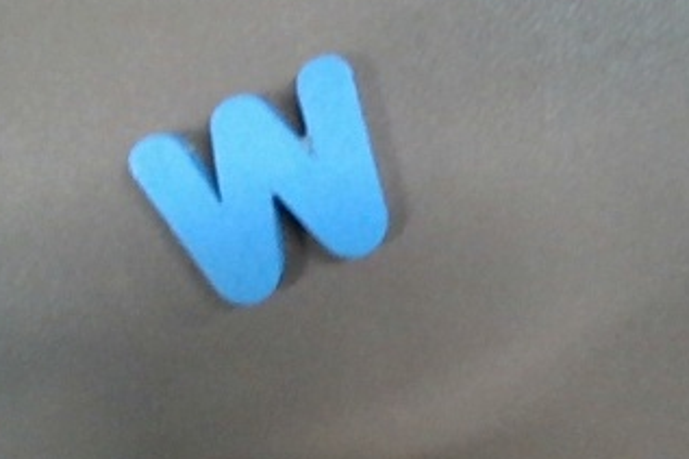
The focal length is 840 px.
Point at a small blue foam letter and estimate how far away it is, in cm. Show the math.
Pixel: (318, 172)
Opposite edges: (174, 234), (369, 143)
Apparent size = √((369 − 174)² + (234 − 143)²) = 215 px
Real size ≈ 3.5 cm
Depth = focal length × real size ÷ apparent size = 840 × 3.5 ÷ 215 = 13.7 cm
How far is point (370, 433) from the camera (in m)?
0.152
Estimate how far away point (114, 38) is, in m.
0.138
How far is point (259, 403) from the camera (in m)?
0.151
